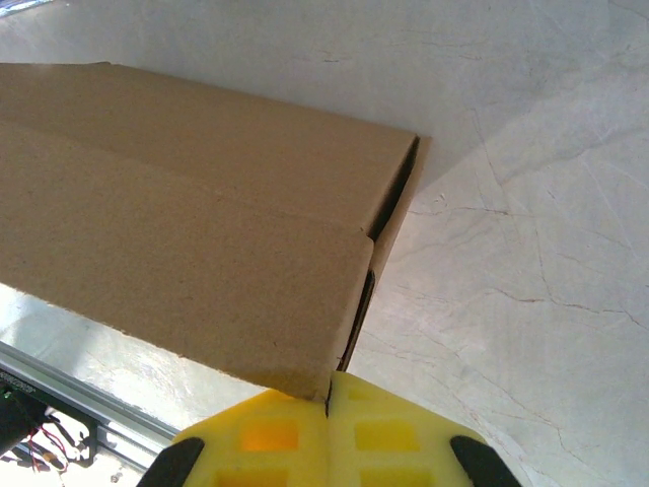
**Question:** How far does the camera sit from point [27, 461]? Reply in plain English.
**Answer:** Point [27, 461] appears at a camera distance of 466 mm.

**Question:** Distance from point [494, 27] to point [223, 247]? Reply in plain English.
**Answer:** The distance separating point [223, 247] and point [494, 27] is roughly 175 mm.

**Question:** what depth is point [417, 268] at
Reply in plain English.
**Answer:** Along the camera's viewing axis, point [417, 268] is 242 mm out.

